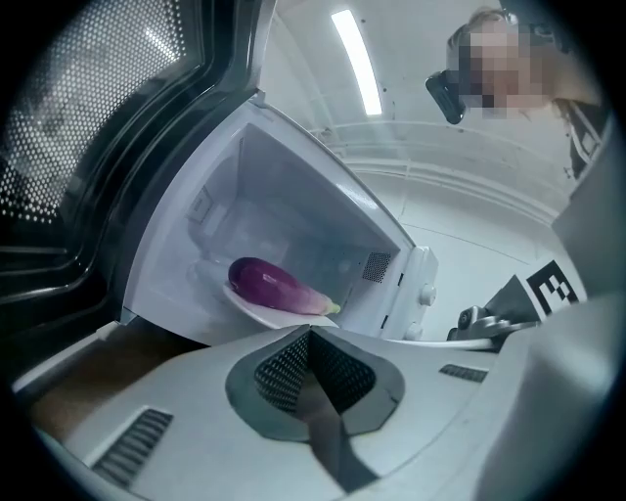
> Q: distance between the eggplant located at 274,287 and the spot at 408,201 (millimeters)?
2576 millimeters.
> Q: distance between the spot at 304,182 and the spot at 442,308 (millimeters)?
2064 millimeters.
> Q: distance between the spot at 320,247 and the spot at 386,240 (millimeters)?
223 millimeters.
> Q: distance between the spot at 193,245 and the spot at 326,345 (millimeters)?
268 millimeters.
